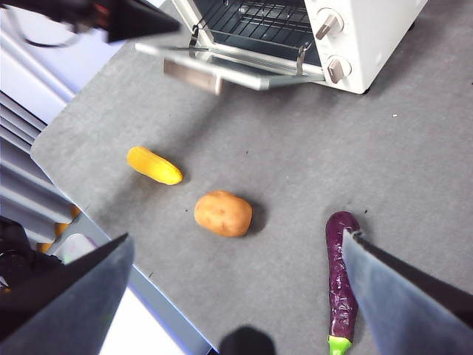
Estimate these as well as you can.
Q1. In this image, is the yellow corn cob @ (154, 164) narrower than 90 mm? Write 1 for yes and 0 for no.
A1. 1

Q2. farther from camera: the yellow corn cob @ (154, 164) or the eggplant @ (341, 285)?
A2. yellow corn cob

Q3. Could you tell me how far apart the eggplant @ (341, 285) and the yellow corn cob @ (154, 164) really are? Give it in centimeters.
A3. 36.3

